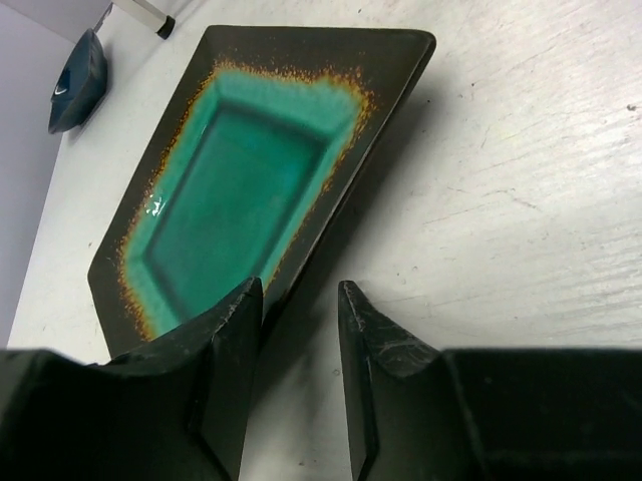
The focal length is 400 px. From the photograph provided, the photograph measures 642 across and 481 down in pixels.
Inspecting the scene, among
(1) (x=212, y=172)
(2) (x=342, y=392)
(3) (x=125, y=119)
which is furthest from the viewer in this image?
(3) (x=125, y=119)

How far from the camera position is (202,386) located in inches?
2.98

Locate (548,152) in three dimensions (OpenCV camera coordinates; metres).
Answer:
(0.073, -0.028, 0.121)

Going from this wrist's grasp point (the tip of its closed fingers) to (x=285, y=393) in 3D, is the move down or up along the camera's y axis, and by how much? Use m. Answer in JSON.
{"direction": "down", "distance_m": 0.047}

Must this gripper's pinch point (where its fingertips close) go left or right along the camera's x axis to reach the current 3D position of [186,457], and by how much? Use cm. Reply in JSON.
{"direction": "left", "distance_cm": 1.8}

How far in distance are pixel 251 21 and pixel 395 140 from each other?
0.189m

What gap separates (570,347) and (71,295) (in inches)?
16.92

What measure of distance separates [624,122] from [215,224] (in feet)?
0.607

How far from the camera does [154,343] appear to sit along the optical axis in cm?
8.6

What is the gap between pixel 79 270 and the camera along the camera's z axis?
40.0 cm

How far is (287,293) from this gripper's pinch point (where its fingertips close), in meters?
0.005

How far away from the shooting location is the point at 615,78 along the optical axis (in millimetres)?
114

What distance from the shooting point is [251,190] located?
0.211 metres

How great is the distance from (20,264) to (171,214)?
1.623 feet

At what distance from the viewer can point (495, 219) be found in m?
0.126

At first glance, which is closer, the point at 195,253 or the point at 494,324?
the point at 494,324

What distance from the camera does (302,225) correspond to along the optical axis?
6.36 inches

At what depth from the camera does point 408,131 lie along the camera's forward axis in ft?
0.524

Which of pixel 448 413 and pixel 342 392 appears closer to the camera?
pixel 448 413

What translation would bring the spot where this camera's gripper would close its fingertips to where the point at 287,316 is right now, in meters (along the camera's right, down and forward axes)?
(-0.006, 0.016, 0.029)

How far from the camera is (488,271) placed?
4.87 inches

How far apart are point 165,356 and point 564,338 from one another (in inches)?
3.97

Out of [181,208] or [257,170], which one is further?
[181,208]

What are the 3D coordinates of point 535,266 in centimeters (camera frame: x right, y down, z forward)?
(6.5, 0.6, 11.5)

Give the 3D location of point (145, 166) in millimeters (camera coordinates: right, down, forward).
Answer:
(-124, -57, 289)

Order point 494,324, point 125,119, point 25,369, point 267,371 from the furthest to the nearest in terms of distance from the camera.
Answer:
point 125,119 > point 267,371 > point 494,324 > point 25,369

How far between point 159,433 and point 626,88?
0.144m
